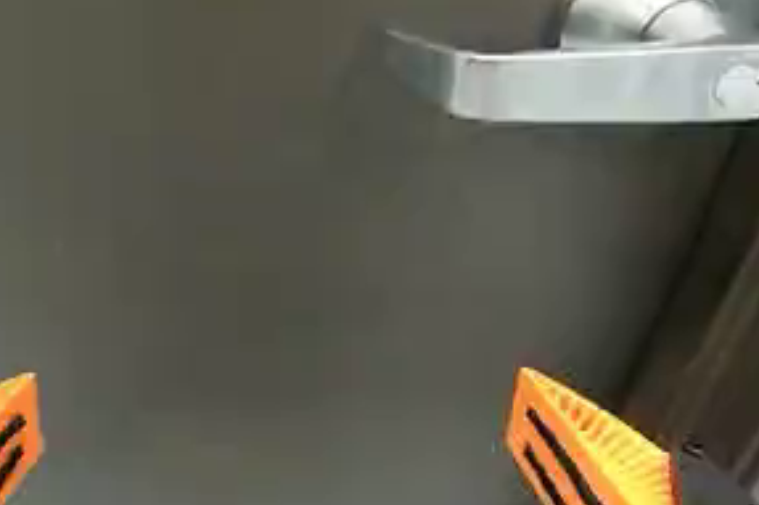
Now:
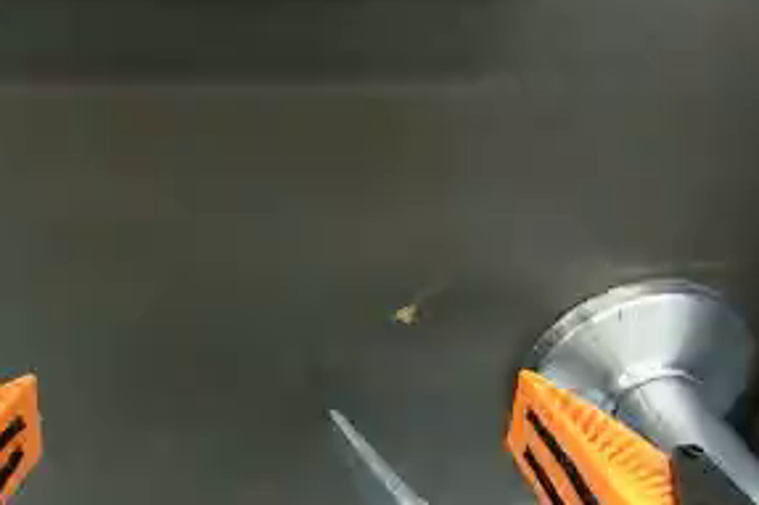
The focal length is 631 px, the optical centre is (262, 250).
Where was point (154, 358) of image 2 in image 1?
out of view
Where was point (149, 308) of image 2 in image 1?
out of view
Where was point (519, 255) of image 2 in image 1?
out of view
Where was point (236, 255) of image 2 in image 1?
out of view
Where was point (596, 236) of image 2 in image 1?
out of view
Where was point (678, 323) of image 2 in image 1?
out of view
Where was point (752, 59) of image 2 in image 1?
out of view
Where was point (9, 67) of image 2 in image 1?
out of view
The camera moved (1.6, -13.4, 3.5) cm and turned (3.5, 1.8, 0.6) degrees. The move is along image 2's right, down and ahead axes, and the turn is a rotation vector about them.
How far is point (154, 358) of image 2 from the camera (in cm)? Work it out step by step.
In image 1: out of view, so can't triangulate
Depth by eye ≈ 23.8 cm
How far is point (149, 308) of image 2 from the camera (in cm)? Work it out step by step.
In image 1: out of view, so can't triangulate
Depth by eye ≈ 22.7 cm
